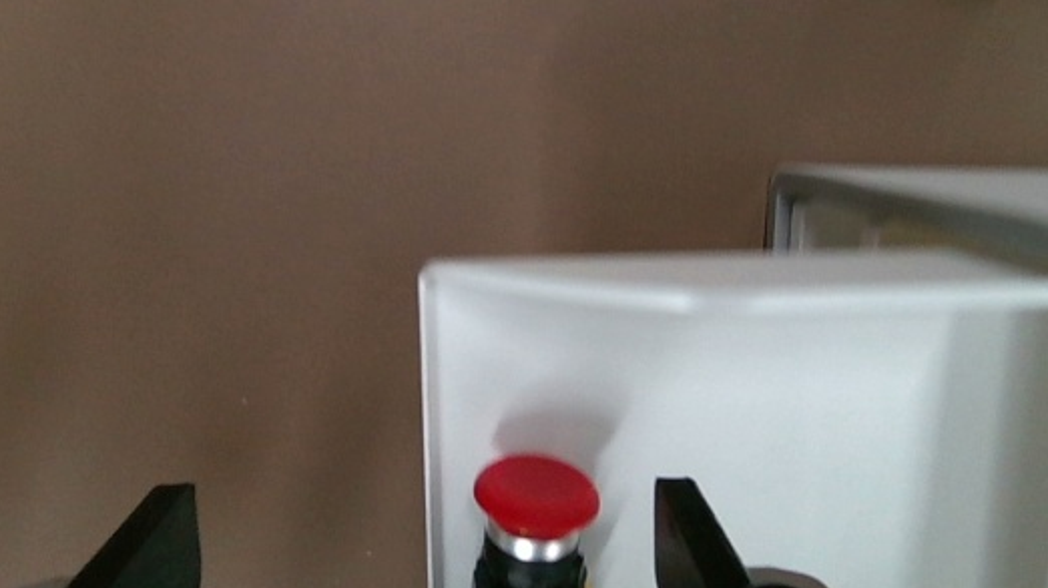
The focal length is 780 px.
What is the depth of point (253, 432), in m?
0.414
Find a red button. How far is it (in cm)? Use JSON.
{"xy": [535, 532], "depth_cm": 23.1}
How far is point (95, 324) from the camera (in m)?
0.401
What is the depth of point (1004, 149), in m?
0.398
